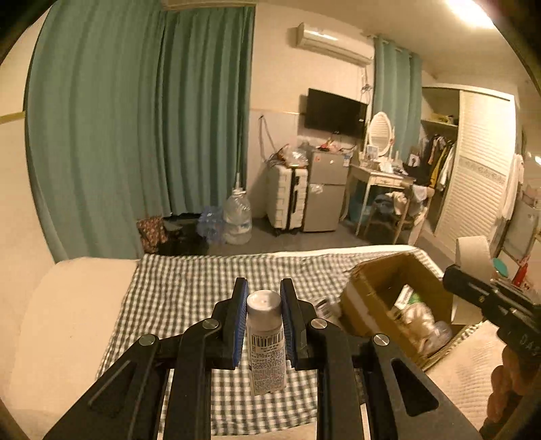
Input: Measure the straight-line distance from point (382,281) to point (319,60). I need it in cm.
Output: 217.1 cm
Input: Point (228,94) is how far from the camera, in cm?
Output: 166.3 cm
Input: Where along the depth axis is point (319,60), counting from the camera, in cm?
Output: 152.7 cm
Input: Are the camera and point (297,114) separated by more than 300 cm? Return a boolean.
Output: false
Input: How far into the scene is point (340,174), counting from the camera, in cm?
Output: 178.5 cm
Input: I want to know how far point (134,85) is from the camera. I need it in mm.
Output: 1022 mm
